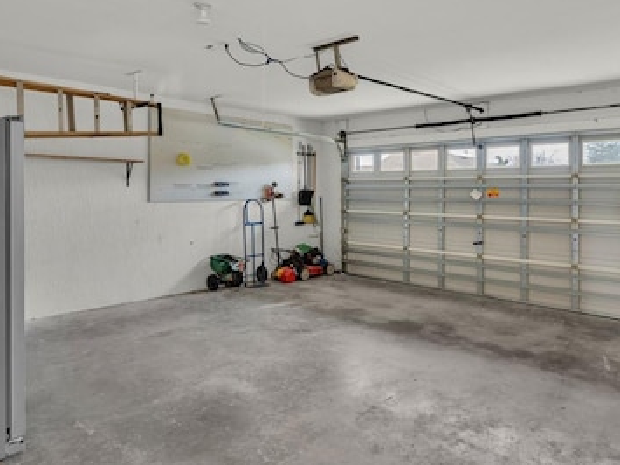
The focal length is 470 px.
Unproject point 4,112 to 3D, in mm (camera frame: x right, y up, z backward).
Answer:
(-3198, 1277, -5150)

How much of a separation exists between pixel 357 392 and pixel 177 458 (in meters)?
1.31

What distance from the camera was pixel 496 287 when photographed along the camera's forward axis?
6.44 m

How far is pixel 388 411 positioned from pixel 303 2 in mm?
2752

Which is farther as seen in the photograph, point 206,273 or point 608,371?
point 206,273

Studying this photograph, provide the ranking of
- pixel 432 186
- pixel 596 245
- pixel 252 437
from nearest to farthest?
pixel 252 437
pixel 596 245
pixel 432 186

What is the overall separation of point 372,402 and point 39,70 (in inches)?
185

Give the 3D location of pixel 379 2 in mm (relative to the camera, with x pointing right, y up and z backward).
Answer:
(468, 1527, -3012)

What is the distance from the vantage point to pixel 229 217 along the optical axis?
7376mm

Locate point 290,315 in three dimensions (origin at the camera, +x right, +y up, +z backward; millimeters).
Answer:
(-205, -957, -5624)

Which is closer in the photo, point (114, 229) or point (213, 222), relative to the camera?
point (114, 229)

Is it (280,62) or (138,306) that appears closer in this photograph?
(280,62)

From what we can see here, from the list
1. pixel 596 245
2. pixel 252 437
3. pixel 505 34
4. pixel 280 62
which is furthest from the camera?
pixel 596 245

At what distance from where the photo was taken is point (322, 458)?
264cm

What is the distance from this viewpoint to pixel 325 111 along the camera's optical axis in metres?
7.40

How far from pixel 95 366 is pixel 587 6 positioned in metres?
4.60

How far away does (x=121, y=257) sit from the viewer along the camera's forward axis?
6189 mm

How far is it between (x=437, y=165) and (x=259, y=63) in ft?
11.6

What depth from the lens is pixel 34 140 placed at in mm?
5396

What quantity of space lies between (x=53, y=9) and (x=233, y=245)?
14.9ft

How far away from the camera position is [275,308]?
596 centimetres

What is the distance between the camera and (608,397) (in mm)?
3243

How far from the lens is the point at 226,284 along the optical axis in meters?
7.21
